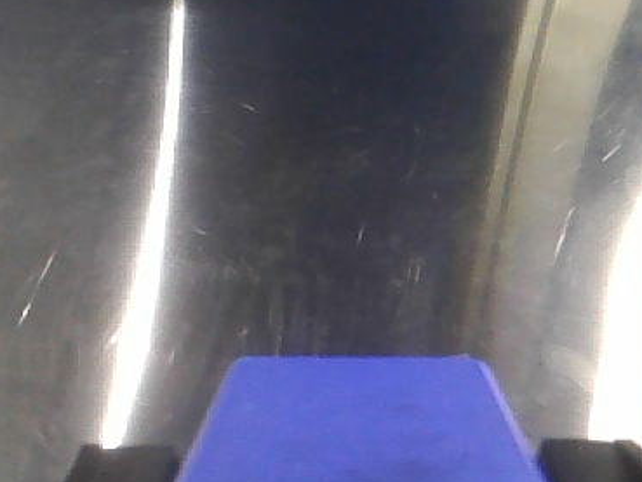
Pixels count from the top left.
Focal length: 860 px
Looking at this photo, what's the depth of pixel (601, 287)? I'd say 31.4 cm.
Measure how far pixel (474, 263) and pixel (207, 84) are from each other. Just about 13.4 cm.
Depth to pixel (385, 230), please. Depth: 32.8 cm.
Not the pixel distance, the real one: how far is pixel (298, 352) from pixel (601, 287)? Roughly 11.3 cm in a straight line.
Could you check which is nearer to the camera, pixel (474, 263) or pixel (425, 465)? Pixel (425, 465) is closest.
How far into the scene is pixel (207, 84), counting from the camera? Around 36.2 cm.
Work out how far pixel (298, 352) is from the camera's viewpoint. That's 30.5 cm.
